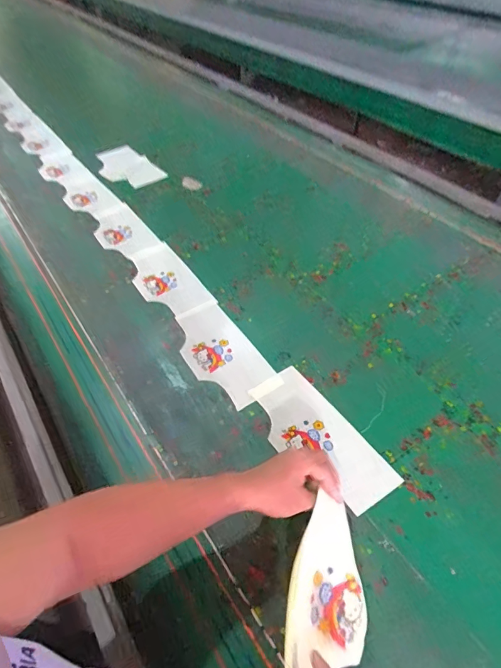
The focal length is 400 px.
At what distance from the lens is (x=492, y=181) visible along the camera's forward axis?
158.7 cm

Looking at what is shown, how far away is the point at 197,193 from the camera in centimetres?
128.2

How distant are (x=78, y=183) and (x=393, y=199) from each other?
983 mm

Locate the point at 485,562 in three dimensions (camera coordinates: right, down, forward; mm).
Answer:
(334, 325, 567)

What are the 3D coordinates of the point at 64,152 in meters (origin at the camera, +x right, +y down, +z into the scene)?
(-0.669, -0.653, 1.435)

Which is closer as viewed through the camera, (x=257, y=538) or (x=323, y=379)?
(x=257, y=538)

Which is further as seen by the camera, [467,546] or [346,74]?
[346,74]

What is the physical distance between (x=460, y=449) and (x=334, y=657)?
0.374m

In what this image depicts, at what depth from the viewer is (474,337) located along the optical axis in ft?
2.771

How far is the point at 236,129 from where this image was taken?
1377 mm

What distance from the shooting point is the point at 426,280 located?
976 mm

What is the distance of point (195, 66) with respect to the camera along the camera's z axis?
225.9cm

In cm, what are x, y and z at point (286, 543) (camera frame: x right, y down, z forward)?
(5.2, 30.2, 57.7)

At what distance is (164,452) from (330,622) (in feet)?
1.152

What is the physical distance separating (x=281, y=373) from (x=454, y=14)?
8.029 ft

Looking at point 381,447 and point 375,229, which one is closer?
point 381,447

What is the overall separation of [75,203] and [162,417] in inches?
31.95

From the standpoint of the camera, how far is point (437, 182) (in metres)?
1.436

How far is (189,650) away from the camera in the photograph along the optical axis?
0.527 metres

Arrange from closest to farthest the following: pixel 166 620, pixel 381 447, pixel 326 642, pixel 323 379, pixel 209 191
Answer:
pixel 326 642
pixel 166 620
pixel 381 447
pixel 323 379
pixel 209 191

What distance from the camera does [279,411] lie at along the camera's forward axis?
740mm

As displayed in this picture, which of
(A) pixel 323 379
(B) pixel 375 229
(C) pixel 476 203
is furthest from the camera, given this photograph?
(C) pixel 476 203

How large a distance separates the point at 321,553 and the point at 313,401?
0.276 meters
